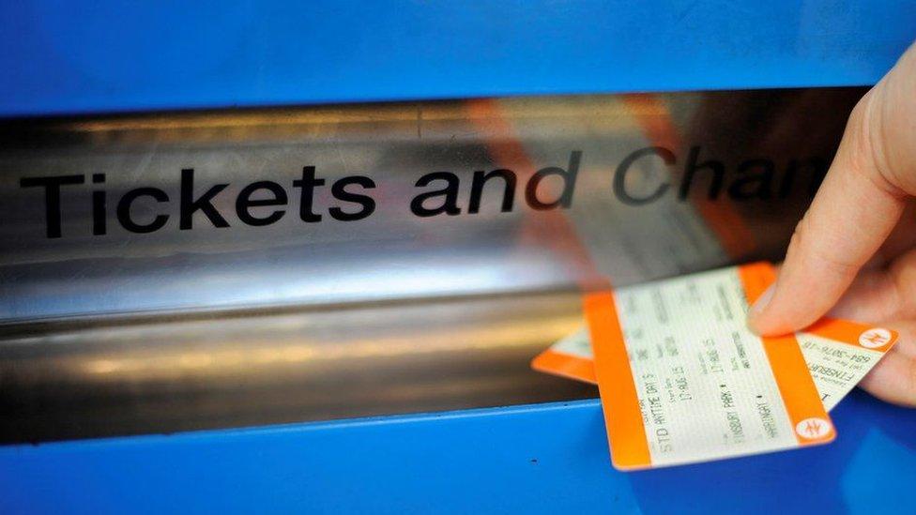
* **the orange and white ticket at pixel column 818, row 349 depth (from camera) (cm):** 34.8
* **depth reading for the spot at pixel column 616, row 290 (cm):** 39.0
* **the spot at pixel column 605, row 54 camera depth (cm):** 32.2
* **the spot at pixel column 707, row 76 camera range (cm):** 32.7
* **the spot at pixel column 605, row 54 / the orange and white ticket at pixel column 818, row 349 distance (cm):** 9.6
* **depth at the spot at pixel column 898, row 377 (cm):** 34.0
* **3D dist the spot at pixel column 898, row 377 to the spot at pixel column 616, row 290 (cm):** 8.5
